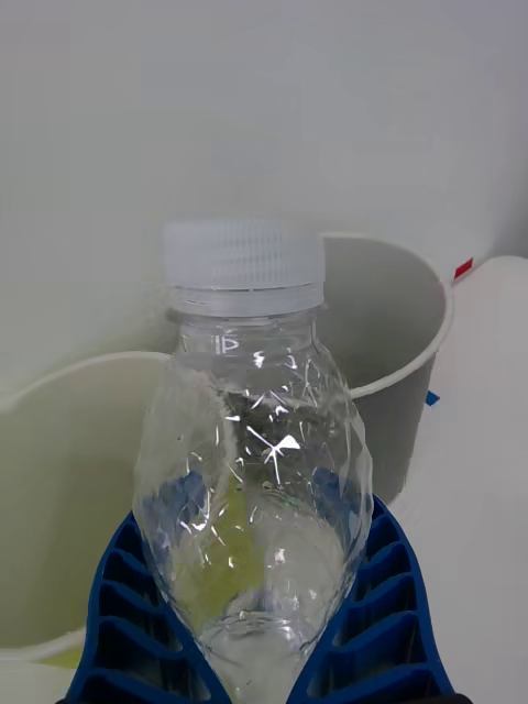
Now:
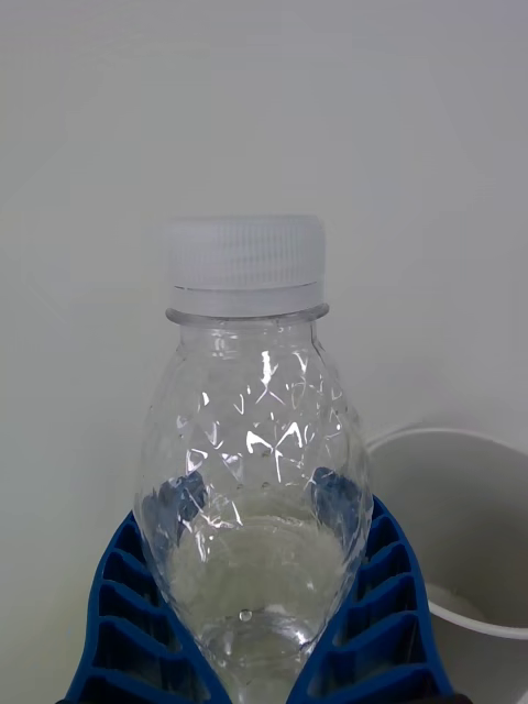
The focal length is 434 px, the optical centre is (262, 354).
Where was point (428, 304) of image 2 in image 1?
[240, 82]
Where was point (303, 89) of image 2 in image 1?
out of view
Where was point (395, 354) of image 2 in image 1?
[217, 153]
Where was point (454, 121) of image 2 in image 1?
out of view
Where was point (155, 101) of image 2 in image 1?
out of view
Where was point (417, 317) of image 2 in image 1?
[231, 101]
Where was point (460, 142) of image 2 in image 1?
out of view
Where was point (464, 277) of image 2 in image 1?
[279, 41]
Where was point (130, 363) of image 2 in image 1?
out of view
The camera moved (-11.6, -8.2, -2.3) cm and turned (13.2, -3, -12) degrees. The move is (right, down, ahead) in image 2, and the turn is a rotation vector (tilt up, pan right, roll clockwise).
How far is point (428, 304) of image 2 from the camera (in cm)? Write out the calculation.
Match in image 1: (240, 82)
Lens distortion: small
With the camera's turn undone = (240, 82) rotated by (-13.2, 3, 12) degrees = (305, 208)
Parallax in x = 305 - 428 = -123 px
Pixels from centre = 305 - 262 = 43 px
Depth = (focal length * move right - pixels from centre * move ahead) / parallax = (434 * (-11.6) - 43 * (-2.3)) / (-123) = (-5034.4 - (-98.9)) / (-123) = -4935.5 / (-123) = 40.1 cm
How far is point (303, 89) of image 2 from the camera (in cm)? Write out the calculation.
Match in image 1: out of view, so can't triangulate
Estimated depth: about 28.2 cm
